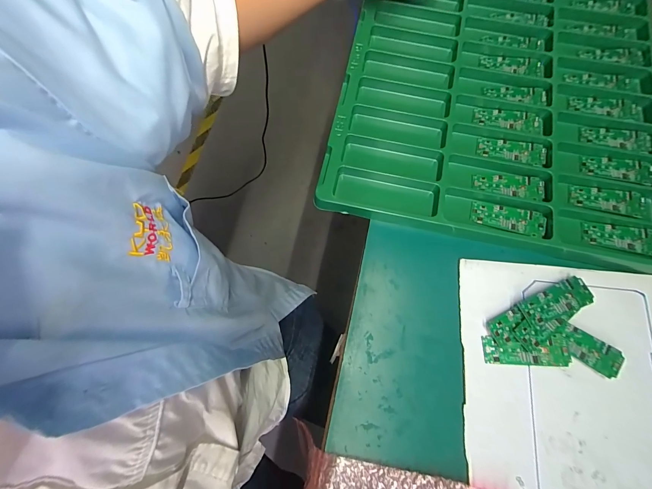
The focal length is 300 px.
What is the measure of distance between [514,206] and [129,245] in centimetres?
35.4

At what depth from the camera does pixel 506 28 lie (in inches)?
15.47

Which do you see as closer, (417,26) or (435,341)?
(435,341)

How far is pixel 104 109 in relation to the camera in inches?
6.96

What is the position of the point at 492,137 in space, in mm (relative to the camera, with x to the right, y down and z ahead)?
(196, -126, 350)

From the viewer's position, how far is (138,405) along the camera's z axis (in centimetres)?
16.2

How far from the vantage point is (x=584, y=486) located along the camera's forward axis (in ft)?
0.83

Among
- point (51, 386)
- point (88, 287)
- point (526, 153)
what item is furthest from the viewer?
point (526, 153)

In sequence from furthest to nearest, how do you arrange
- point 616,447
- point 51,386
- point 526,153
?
point 526,153 > point 616,447 > point 51,386

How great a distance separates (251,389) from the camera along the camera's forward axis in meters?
0.39

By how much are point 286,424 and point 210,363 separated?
802mm

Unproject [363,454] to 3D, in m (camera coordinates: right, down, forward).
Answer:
(0.034, 0.186, 0.263)

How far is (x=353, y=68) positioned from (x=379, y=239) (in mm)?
215

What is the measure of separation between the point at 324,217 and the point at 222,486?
87.5cm

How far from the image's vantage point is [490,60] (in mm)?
385

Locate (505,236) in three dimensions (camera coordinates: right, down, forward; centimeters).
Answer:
(18.2, -0.8, 30.2)

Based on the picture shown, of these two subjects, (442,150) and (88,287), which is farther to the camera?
(442,150)

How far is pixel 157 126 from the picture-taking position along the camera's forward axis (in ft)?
0.68

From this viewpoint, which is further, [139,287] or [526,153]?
[526,153]

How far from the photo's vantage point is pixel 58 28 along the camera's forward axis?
0.16m

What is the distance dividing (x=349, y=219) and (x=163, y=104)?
82.4 cm

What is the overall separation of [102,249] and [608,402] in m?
0.41

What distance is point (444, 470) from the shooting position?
25.9 centimetres
